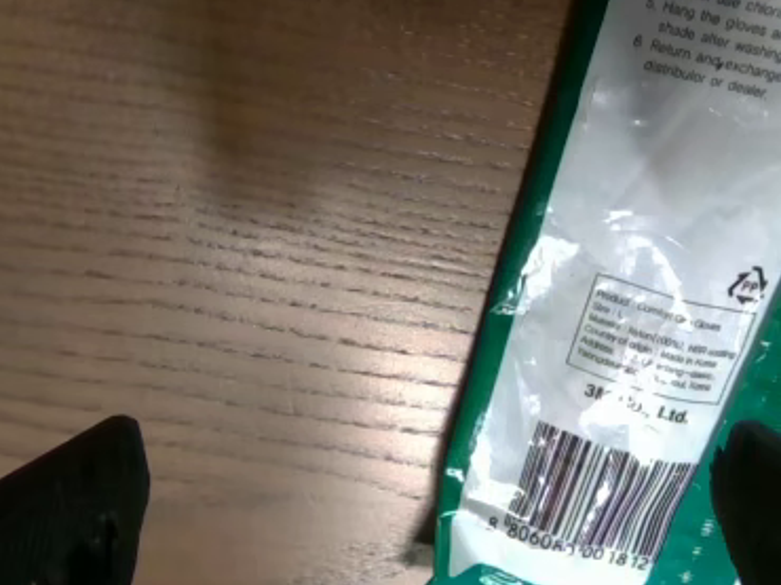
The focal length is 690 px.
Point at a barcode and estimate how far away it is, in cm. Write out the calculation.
Position in the image: (598, 499)
Edge pixels: (523, 473), (671, 515)
Apparent size = sqrt((671 - 523)^2 + (515 - 473)^2) = 154 px
Physical size ≈ 3.4 cm
Distance from the camera = focal length * physical size / apparent size = 690 * 3.4 / 154 = 15.2 cm
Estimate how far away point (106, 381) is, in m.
0.15
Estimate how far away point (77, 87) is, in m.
0.13
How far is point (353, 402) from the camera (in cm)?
15.5
